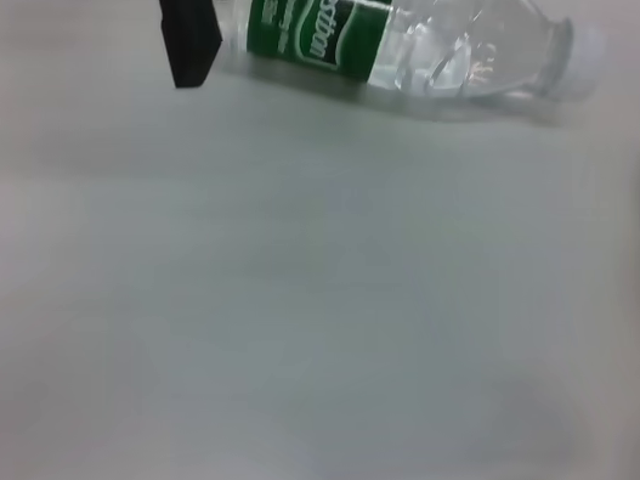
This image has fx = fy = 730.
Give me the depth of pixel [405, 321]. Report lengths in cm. around 28.5 centimetres
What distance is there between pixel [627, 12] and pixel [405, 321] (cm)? around 22.5 centimetres
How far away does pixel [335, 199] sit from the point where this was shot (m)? around 0.307 metres
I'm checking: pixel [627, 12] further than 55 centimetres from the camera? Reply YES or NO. NO
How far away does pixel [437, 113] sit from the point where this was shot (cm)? around 33.8 centimetres
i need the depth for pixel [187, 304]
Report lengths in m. around 0.275 metres
